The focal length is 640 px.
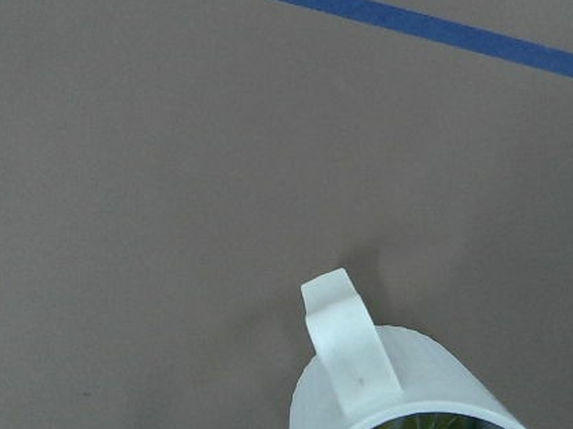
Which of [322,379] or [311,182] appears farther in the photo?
[311,182]

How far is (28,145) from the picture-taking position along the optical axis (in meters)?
0.26

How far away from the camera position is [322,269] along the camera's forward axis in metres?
0.27

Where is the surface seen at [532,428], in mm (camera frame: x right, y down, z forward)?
(102, 89, 268)

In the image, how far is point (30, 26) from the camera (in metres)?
0.26

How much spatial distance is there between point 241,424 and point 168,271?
0.07m

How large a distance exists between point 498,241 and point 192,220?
12.7 cm

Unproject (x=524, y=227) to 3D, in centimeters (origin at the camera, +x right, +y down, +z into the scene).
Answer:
(9.9, 0.5, 26.4)

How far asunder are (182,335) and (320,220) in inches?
2.90

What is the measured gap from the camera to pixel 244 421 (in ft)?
0.88

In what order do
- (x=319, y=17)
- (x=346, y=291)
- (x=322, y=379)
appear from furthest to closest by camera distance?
1. (x=319, y=17)
2. (x=346, y=291)
3. (x=322, y=379)

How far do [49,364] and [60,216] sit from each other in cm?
6.1

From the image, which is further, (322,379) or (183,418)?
(183,418)

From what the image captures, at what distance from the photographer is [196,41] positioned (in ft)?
0.85

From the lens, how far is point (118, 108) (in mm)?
260

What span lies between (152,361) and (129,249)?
4.7 centimetres

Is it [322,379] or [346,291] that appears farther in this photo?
[346,291]

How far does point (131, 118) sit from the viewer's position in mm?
261

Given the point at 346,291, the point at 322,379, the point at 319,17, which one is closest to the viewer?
the point at 322,379

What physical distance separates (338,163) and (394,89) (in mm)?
38

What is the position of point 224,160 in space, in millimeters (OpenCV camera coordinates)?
(-25, -22, 262)

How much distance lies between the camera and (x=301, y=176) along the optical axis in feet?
0.86

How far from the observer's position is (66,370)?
0.874ft
